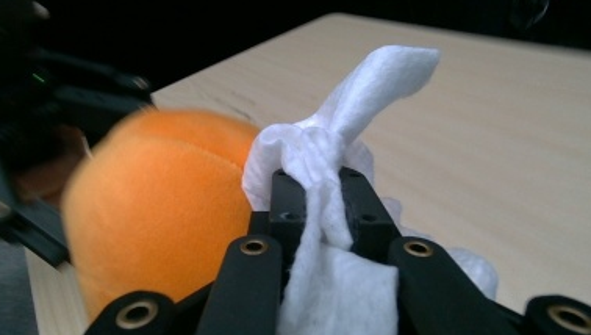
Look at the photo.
(1) Distance of the surface at (296, 266) from the lens? A rough figure will do. Spell it out.
Solution: Seven centimetres
(2) I need to know: is the surface at (411, 130) nearer the camera than the surface at (363, 55) is? (Y/N)
Solution: Y
(3) Is the gap between the camera and the surface at (244, 66) smaller than 30 centimetres? (Y/N)
Solution: N
(4) Pick the nearer of the surface at (529, 295) and the surface at (82, 243).
Solution: The surface at (82, 243)
